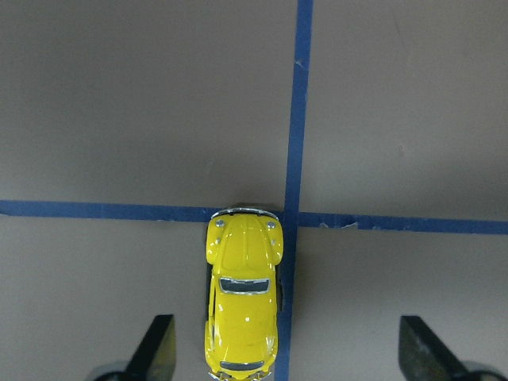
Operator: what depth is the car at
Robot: 219 millimeters
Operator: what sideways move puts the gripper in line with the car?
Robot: left by 20 millimeters
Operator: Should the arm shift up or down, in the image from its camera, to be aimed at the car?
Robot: up
